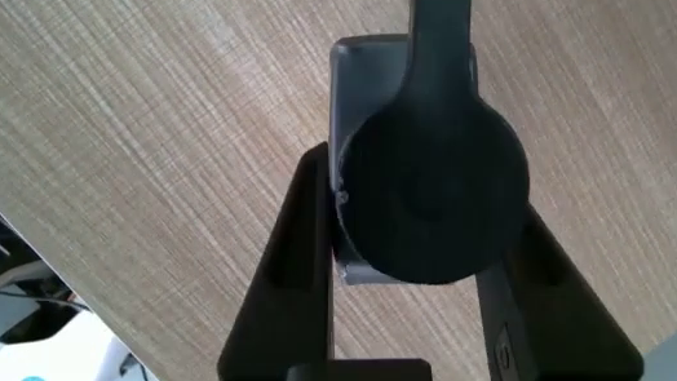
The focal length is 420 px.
Find the depth of the spot at pixel (628, 225). Answer in a sentence.

I'd say 213 millimeters.

Next: the spot at pixel (543, 355) or the spot at pixel (593, 110), which is closer to the camera? Tell me briefly.

The spot at pixel (543, 355), I think.

what's the real distance the spot at pixel (16, 277) to the spot at pixel (543, 355)
Tell me briefly.

796 millimeters or so.

Find the depth of the spot at pixel (655, 244). Tell me briefly.

Approximately 216 millimeters.

Report the depth value at the spot at pixel (672, 309). Answer in a sentence.

It's 225 millimeters away.

